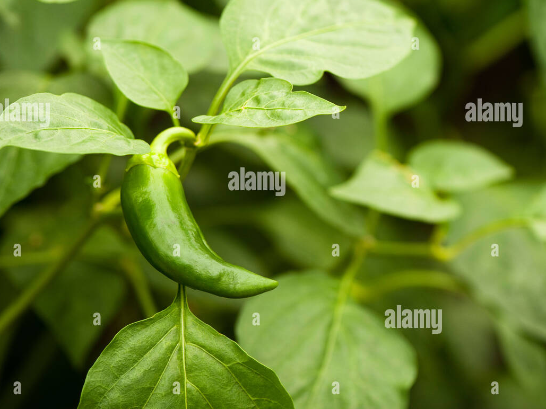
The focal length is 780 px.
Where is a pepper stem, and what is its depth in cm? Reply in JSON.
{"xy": [172, 138], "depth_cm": 26.3}
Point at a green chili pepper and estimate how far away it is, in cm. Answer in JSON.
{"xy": [176, 227], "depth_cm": 25.0}
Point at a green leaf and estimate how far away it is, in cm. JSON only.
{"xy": [179, 370], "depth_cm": 26.6}
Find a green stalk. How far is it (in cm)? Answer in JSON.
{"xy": [409, 283], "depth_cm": 41.3}
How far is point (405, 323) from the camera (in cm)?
45.1
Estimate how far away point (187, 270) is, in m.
0.249
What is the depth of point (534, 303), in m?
0.408
